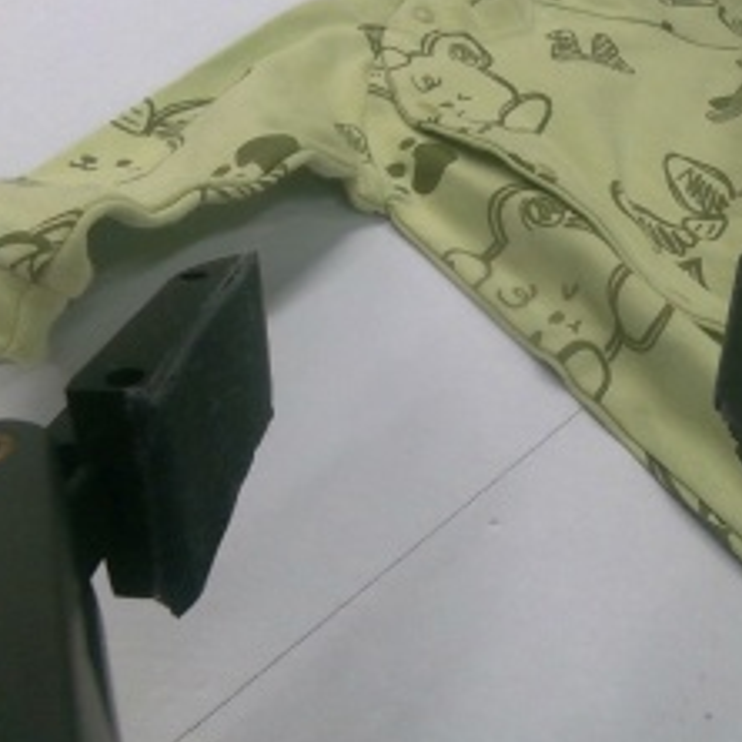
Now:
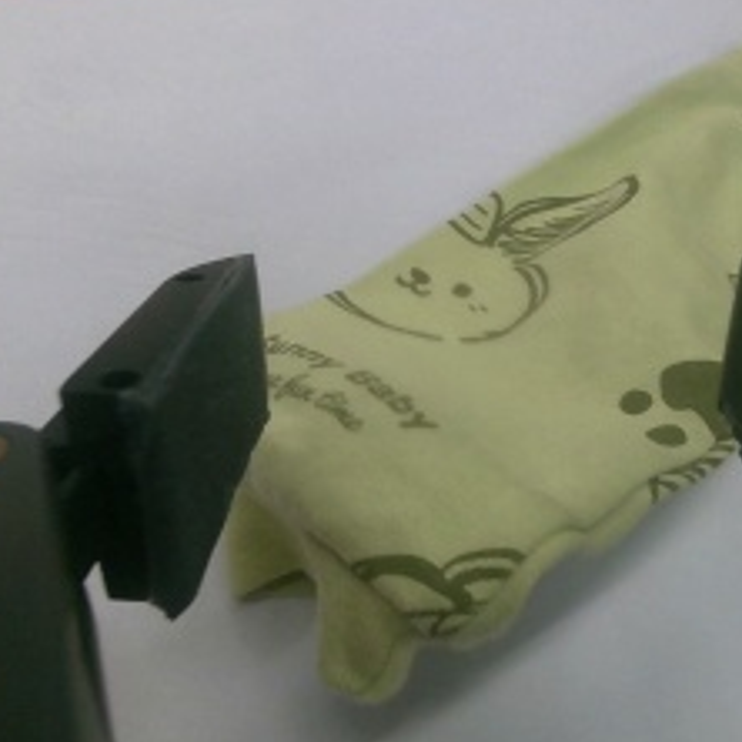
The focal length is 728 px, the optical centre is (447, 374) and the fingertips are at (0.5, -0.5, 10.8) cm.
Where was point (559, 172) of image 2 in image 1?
[200, 79]
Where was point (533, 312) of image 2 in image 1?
[175, 161]
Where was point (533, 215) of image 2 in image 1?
[183, 112]
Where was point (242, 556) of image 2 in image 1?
out of view
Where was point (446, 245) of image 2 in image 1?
[110, 138]
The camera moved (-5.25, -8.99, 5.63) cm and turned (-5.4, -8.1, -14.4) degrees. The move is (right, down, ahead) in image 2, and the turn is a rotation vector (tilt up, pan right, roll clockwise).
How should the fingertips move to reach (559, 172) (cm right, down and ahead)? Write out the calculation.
In image 1: (200, 79)
Lens distortion: small
Corrected for the turn = (200, 79) rotated by (5.4, 8.1, 14.4) degrees = (390, -34)
Shift in y = -34 - 172 = -206 px
Pixels from centre = -34 - 374 = -408 px
Depth = (focal length * move down - pixels from centre * move ahead) / shift = (728 * (-8.99) - (-408) * 5.63) / (-206) = (-6544.72 - (-2297.04)) / (-206) = -4247.68 / (-206) = 20.6 cm
Right of the camera = (x - centre x) * depth / focal length = (559 - 447) * 20.6 / 728 = 3.2 cm
Down from the camera = (y - centre y) * depth / focal length = (172 - 374) * 20.6 / 728 = -5.7 cm
Offset = (right, down, depth) - fingertips = (3.2, -5.7, 20.6) - (0.5, -0.5, 10.8) = (2.7, -5.2, 9.8) cm
Is that point where the fingertips would close? no
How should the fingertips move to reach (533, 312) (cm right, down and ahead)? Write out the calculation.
In image 1: (175, 161)
Lens distortion: small
Corrected for the turn = (175, 161) rotated by (5.4, 8.1, 14.4) degrees = (348, 45)
Shift in y = 45 - 312 = -267 px
Pixels from centre = 45 - 374 = -329 px
Depth = (focal length * move down - pixels from centre * move ahead) / shift = (728 * (-8.99) - (-329) * 5.63) / (-267) = (-6544.72 - (-1852.27)) / (-267) = -4692.45 / (-267) = 17.6 cm
Right of the camera = (x - centre x) * depth / focal length = (533 - 447) * 17.6 / 728 = 2.1 cm
Down from the camera = (y - centre y) * depth / focal length = (312 - 374) * 17.6 / 728 = -1.5 cm
Offset = (right, down, depth) - fingertips = (2.1, -1.5, 17.6) - (0.5, -0.5, 10.8) = (1.6, -1.0, 6.8) cm
Is that point where the fingertips would close? no
